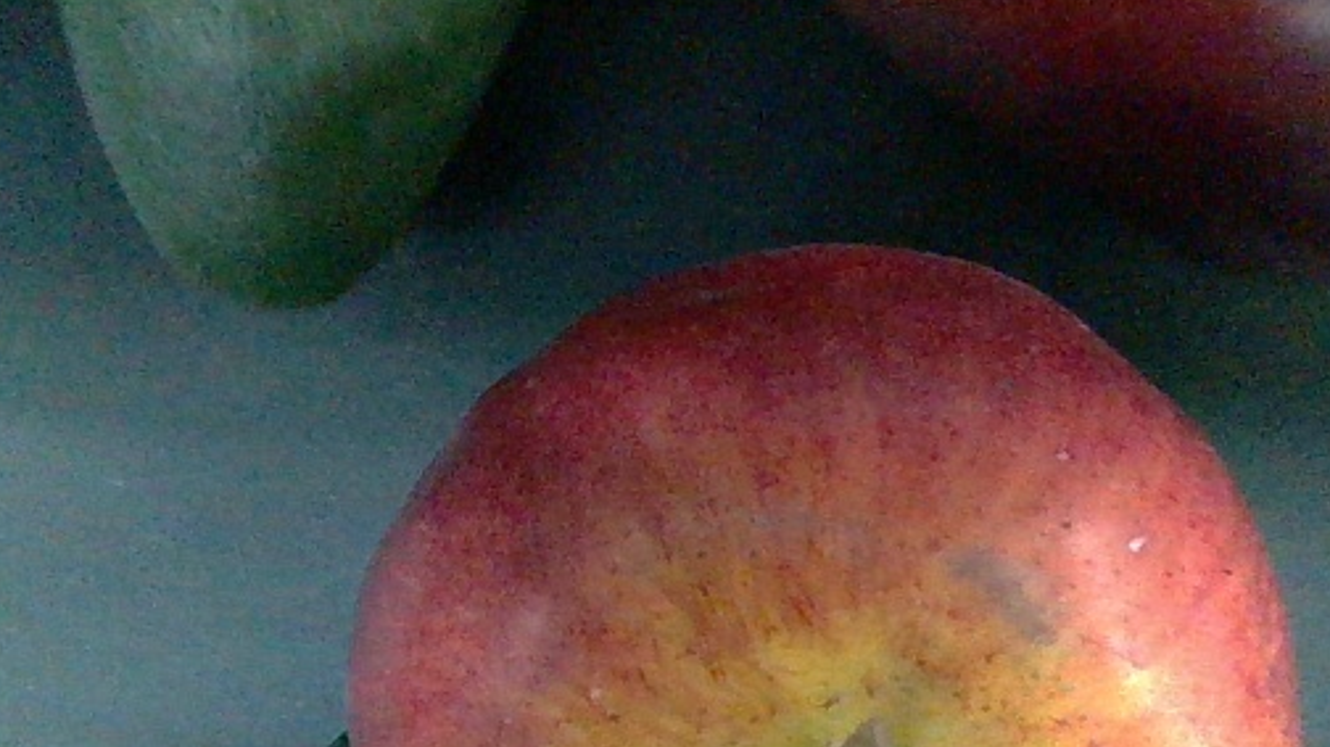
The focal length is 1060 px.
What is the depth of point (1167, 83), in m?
0.10
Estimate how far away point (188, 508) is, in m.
0.16
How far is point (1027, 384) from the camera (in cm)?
6.4
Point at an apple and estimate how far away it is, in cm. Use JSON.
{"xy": [827, 714], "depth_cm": 6.0}
